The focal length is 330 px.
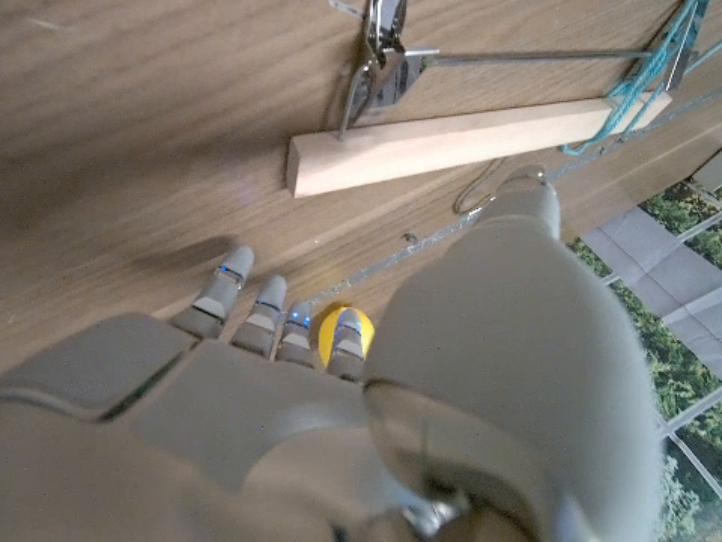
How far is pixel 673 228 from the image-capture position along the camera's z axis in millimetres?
651

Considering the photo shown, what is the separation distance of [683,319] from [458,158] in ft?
1.93

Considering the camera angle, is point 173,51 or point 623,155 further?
point 623,155

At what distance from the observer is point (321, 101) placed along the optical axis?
158mm

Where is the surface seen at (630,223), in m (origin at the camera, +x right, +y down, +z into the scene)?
(0.503, -0.080, 0.658)

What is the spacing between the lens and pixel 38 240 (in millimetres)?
136

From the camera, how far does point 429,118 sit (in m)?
0.20

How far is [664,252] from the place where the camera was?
62.7 cm

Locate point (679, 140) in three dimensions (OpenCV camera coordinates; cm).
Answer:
(42.5, -16.0, 48.0)

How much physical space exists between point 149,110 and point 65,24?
3.1cm

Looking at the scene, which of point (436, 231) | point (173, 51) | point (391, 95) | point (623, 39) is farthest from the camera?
point (436, 231)

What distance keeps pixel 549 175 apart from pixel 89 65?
375 mm

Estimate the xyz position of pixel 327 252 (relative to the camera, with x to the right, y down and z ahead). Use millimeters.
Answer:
(-27, -13, 256)

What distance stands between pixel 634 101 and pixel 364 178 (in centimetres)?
25.0

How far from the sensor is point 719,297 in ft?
1.90

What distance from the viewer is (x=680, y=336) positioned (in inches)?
21.66

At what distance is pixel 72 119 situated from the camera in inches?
4.40

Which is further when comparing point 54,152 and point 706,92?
point 706,92

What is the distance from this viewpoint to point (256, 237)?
0.20m

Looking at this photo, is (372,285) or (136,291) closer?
(136,291)

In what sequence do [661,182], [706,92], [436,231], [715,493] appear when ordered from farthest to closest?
[661,182] > [715,493] > [706,92] > [436,231]

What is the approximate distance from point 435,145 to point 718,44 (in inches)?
12.53

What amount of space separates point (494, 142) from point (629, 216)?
0.61m
